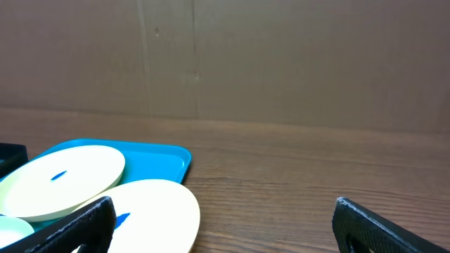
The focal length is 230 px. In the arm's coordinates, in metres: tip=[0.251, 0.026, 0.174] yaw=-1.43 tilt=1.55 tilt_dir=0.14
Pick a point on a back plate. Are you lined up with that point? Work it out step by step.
Back plate: pixel (63, 178)
Where the gripper would land if lowered vertically: below the image
Gap right in the image ≈ -0.283 m
Gap up in the image ≈ 0.246 m
Image right, in the arm's axes = (cos(yaw), sin(yaw)) = (cos(-1.43), sin(-1.43)) = (0.140, -0.990)
Image up, in the arm's axes = (-sin(yaw), cos(yaw)) = (0.990, 0.140)
Move = gap right × image right + gap up × image up = -0.283 × (0.140, -0.990) + 0.246 × (0.990, 0.140) = (0.204, 0.315) m
Goal = tip + move = (0.251, 0.026) + (0.204, 0.315) = (0.455, 0.341) m
Length of the move = √(0.204² + 0.315²) = 0.375 m
Lined up (within 0.02 m)? 0.375 ≥ 0.02, so no
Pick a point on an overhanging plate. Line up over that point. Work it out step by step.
Overhanging plate: pixel (152, 210)
Where the gripper would land if lowered vertically: below the image
Gap right in the image ≈ -0.101 m
Gap up in the image ≈ 0.165 m
Image right, in the arm's axes = (cos(yaw), sin(yaw)) = (cos(-1.43), sin(-1.43)) = (0.140, -0.990)
Image up, in the arm's axes = (-sin(yaw), cos(yaw)) = (0.990, 0.140)
Move = gap right × image right + gap up × image up = -0.101 × (0.140, -0.990) + 0.165 × (0.990, 0.140) = (0.149, 0.123) m
Goal = tip + move = (0.251, 0.026) + (0.149, 0.123) = (0.400, 0.149) m
Length of the move = √(0.149² + 0.123²) = 0.193 m
Lined up to begin with (within 0.02 m)? 0.193 ≥ 0.02, so no
